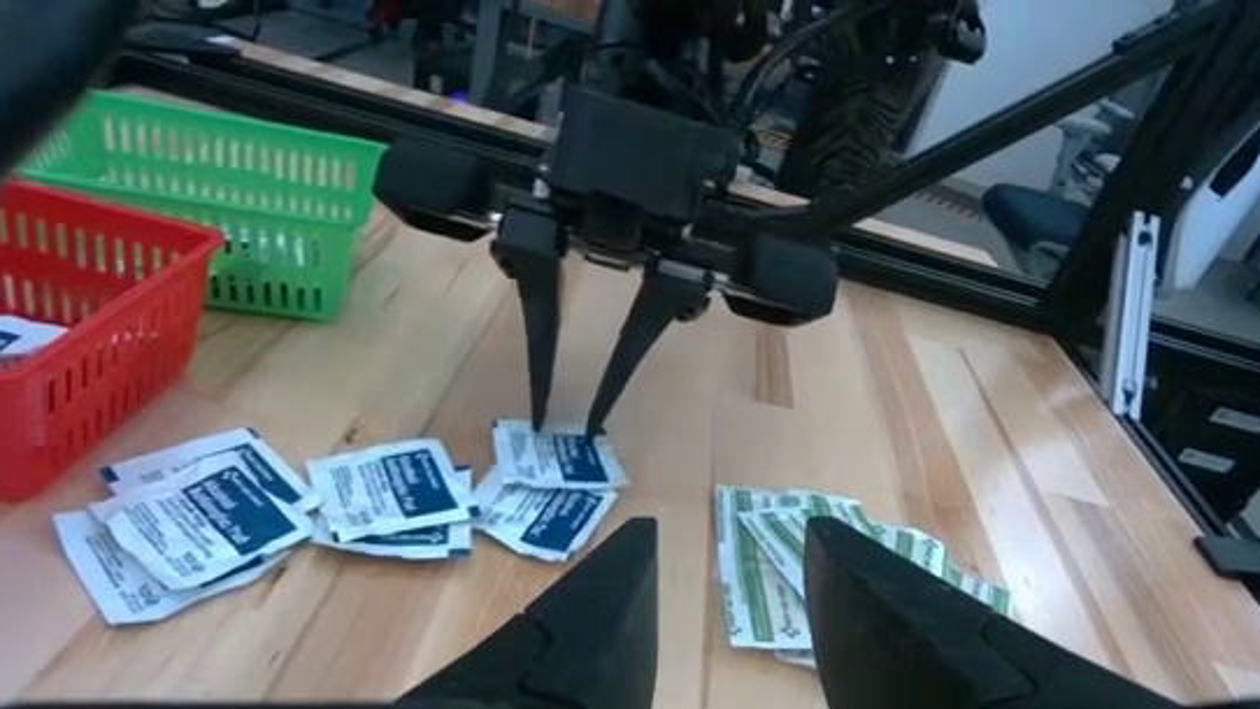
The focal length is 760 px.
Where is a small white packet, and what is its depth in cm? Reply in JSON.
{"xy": [547, 461], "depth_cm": 30.7}
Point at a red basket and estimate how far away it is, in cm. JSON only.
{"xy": [49, 256], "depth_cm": 28.7}
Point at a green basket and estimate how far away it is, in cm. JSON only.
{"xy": [256, 177], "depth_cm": 39.3}
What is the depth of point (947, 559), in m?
0.313
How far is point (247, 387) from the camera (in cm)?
30.2
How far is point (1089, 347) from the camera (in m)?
0.576
